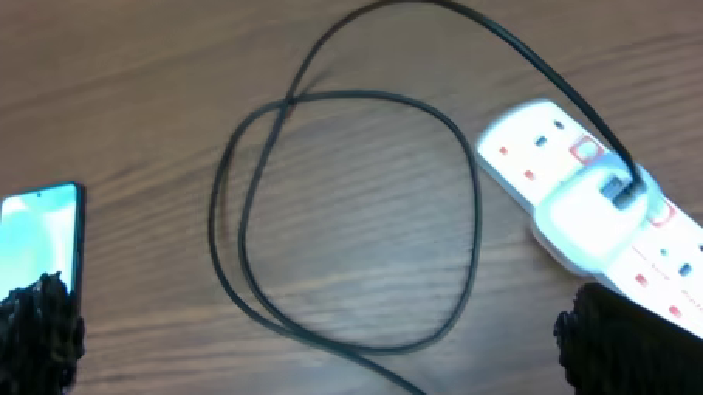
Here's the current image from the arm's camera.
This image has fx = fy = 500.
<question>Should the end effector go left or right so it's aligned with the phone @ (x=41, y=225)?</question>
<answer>left</answer>
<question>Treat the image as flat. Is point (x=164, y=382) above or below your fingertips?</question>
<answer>below</answer>
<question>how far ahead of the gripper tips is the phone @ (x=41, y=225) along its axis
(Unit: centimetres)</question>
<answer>26.1</answer>
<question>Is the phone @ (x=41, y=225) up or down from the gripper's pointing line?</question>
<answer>down</answer>
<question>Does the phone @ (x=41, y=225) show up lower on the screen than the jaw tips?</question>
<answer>no</answer>
